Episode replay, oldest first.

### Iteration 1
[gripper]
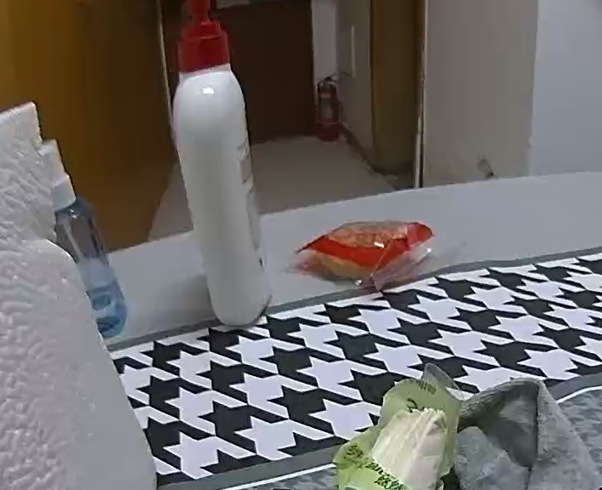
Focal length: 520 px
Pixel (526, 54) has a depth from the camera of 4.0 feet.
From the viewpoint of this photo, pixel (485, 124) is 5.0 feet away.

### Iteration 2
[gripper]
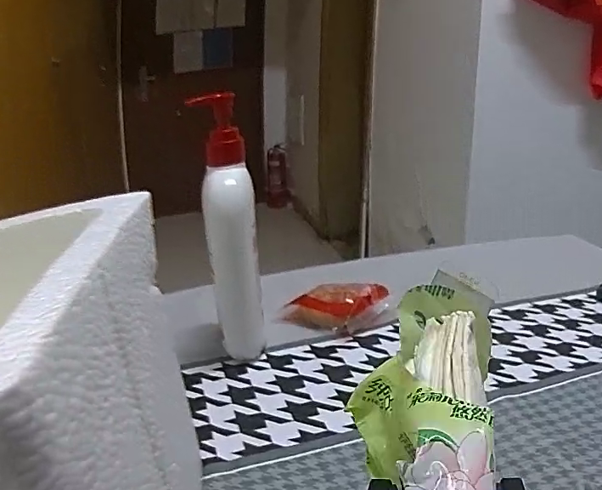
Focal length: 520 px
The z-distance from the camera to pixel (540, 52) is 4.4 feet.
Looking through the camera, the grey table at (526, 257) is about 1.9 feet away.
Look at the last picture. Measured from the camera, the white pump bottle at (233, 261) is 1.2 feet away.
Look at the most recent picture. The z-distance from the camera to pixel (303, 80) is 10.7 feet.
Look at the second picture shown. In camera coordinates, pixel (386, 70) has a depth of 6.4 feet.
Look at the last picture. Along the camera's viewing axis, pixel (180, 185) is 12.8 feet out.
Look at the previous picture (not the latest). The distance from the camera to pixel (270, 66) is 12.0 feet.
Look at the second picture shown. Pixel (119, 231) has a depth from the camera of 0.6 feet.
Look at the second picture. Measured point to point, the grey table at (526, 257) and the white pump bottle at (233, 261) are 1.2 feet apart.
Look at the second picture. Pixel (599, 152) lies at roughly 4.9 feet from the camera.
